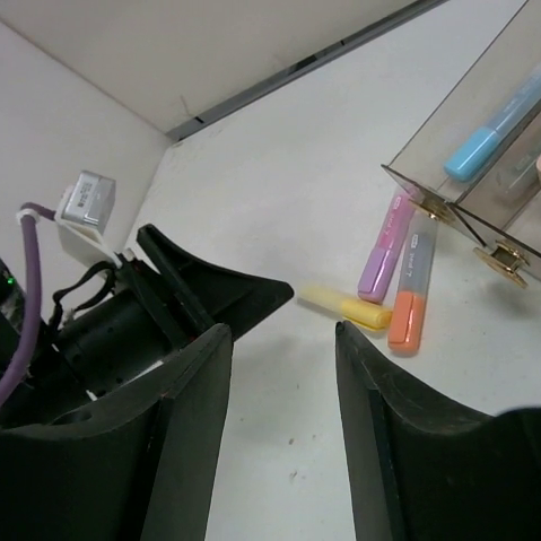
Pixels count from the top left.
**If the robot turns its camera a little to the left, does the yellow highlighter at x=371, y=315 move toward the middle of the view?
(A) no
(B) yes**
(A) no

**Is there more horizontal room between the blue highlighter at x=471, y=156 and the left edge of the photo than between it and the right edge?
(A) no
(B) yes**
(B) yes

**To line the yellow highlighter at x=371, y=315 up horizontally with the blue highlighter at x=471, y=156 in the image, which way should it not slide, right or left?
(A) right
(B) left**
(B) left

